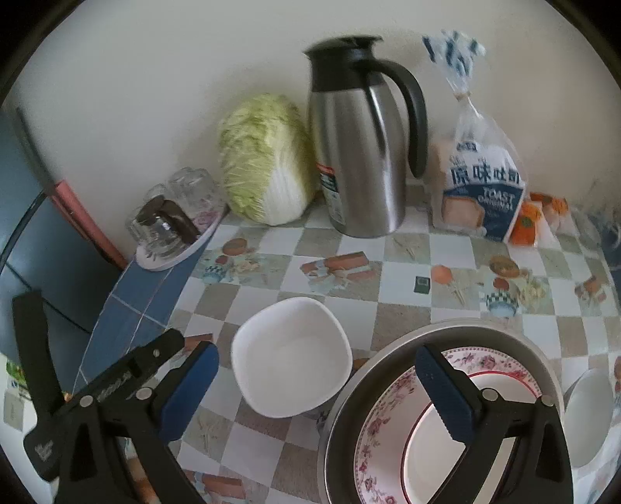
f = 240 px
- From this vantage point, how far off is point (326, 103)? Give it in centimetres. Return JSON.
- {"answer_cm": 21.7}
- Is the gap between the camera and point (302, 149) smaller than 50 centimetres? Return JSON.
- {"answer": true}
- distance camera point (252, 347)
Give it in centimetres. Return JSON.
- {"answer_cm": 23.9}
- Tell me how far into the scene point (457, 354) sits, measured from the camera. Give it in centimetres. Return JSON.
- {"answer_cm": 17.2}
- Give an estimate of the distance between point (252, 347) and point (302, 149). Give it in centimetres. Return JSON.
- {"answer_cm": 26.3}
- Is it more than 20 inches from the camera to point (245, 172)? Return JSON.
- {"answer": false}
